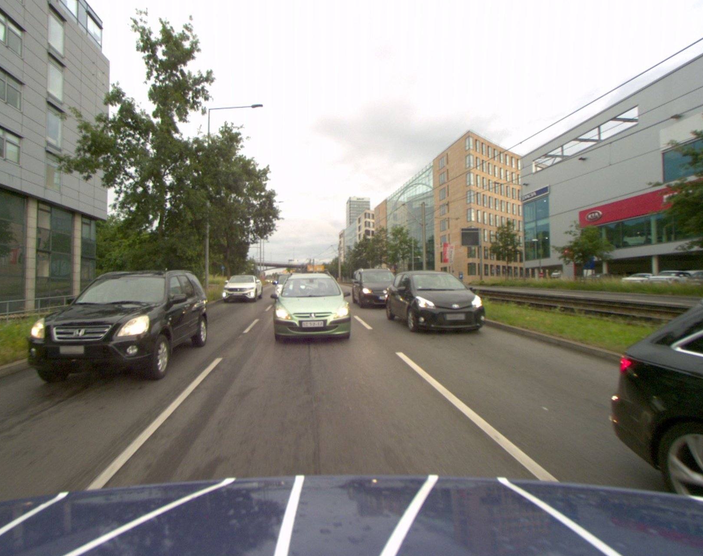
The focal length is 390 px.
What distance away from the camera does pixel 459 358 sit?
747 centimetres

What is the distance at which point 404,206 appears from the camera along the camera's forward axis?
1325 inches

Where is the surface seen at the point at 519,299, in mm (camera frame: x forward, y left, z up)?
(22456, -8698, -1135)

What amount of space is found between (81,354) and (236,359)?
3.16 meters

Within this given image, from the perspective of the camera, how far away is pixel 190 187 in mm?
16725

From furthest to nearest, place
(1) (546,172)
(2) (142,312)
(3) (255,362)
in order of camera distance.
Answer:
(1) (546,172) > (3) (255,362) > (2) (142,312)

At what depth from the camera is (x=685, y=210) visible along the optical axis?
2514 centimetres

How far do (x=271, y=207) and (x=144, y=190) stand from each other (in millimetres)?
16548

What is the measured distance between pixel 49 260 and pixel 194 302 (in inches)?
979

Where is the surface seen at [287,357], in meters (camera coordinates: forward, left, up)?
(7.65, 1.31, -1.57)

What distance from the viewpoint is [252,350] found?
8.48 meters

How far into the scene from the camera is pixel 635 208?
44.4 metres

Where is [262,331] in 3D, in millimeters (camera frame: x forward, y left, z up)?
(10867, 2583, -1527)

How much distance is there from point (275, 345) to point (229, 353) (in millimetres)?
1162

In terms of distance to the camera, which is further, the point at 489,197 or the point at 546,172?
the point at 489,197

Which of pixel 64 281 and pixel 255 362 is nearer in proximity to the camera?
pixel 255 362

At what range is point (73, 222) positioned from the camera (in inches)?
1083

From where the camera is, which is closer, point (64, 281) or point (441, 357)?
point (441, 357)

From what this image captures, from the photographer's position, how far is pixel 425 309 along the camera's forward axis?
9.44m

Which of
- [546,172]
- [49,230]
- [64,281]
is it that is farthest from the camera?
[546,172]

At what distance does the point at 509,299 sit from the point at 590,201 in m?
34.8

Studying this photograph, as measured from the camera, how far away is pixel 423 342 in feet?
29.9

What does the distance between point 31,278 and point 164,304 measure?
23.8 m
